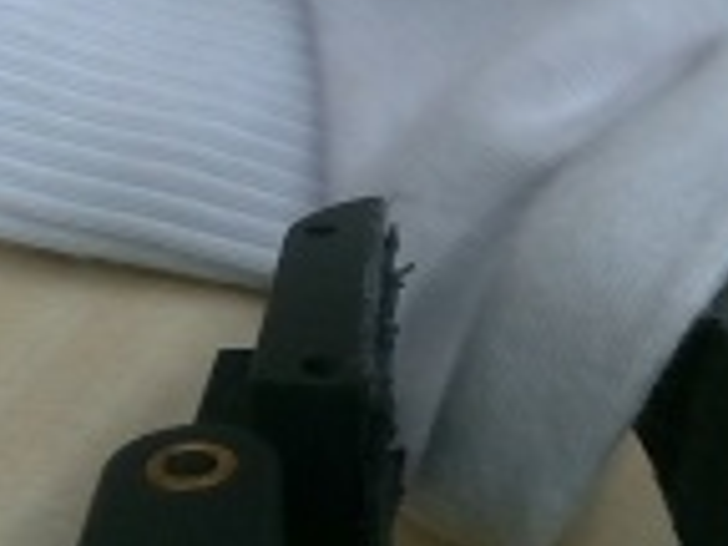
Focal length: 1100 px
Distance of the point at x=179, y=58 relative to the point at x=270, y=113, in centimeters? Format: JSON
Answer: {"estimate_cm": 2.2}
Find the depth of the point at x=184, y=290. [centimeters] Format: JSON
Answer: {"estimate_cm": 13.5}
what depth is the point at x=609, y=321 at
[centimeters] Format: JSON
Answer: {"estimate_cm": 8.3}
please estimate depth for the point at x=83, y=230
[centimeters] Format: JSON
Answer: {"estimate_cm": 13.5}
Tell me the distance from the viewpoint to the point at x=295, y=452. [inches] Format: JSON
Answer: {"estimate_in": 3.0}
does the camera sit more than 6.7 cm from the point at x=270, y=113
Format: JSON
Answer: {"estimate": true}
